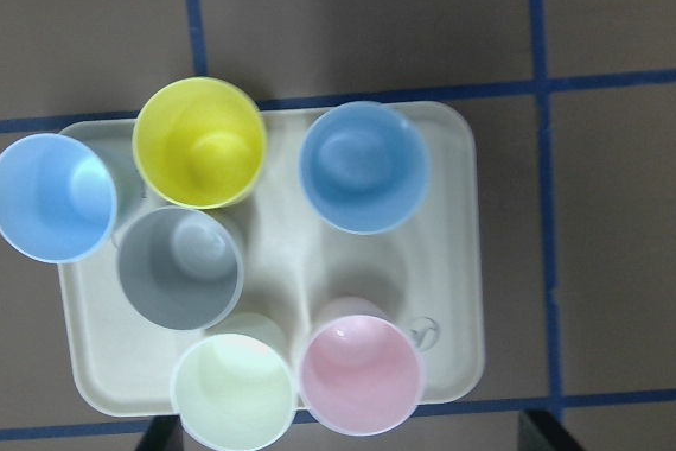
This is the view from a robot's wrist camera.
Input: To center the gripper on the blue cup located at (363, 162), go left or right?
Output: Right.
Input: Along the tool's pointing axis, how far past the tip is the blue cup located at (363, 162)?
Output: 23 cm.
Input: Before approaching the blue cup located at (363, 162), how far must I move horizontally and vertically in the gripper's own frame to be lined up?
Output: Right by 3 cm, up by 8 cm.
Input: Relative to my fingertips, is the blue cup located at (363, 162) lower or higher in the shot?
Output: Higher.
